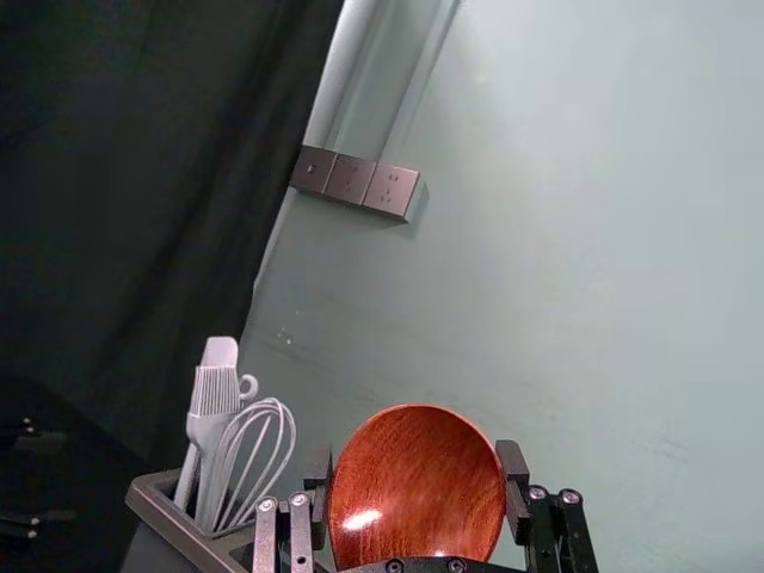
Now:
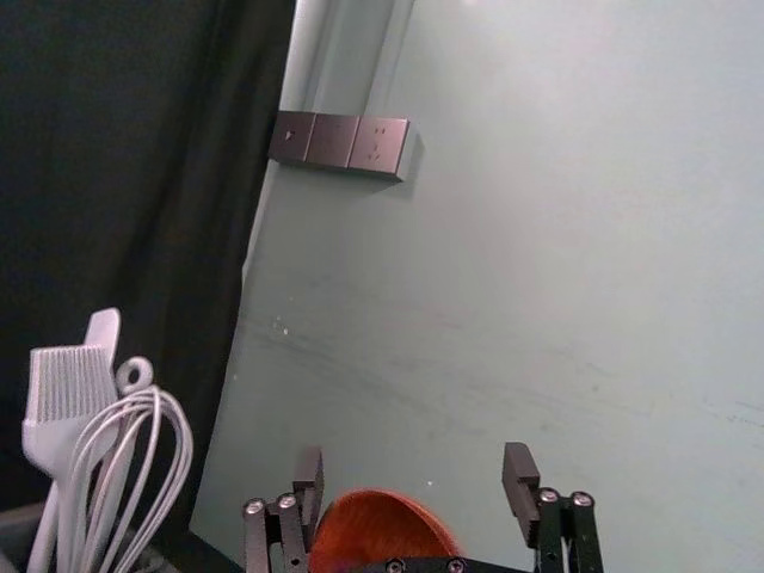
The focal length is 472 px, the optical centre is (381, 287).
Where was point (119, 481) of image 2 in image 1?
[233, 457]
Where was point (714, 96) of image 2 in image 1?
[668, 191]
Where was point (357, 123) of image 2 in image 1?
[373, 168]
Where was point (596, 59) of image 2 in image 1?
[580, 145]
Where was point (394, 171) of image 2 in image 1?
[403, 214]
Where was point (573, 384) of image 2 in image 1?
[535, 412]
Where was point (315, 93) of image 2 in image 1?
[337, 135]
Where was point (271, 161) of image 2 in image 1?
[290, 188]
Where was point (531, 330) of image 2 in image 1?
[505, 363]
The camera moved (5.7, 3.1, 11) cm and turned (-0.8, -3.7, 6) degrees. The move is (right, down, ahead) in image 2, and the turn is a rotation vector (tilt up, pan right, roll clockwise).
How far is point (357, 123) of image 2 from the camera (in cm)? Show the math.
In image 1: (373, 168)
Lens distortion: small
Corrected for the turn = (373, 168) rotated by (0.8, 3.7, -6) degrees = (391, 161)
Shift in y = 161 - 123 = 38 px
Pixels from centre = 161 - 287 = -126 px
Depth = (focal length * move down - pixels from centre * move ahead) / shift = (472 * 3.1 - (-126) * 11) / 38 = (1463.2 - (-1386)) / 38 = 2849.2 / 38 = 75.0 cm
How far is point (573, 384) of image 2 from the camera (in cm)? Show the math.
In image 1: (535, 412)
Lens distortion: small
Corrected for the turn = (535, 412) rotated by (0.8, 3.7, -6) degrees = (581, 389)
Shift in x = 581 - 573 = 8 px, too small to triangulate
Depth: about 61.0 cm
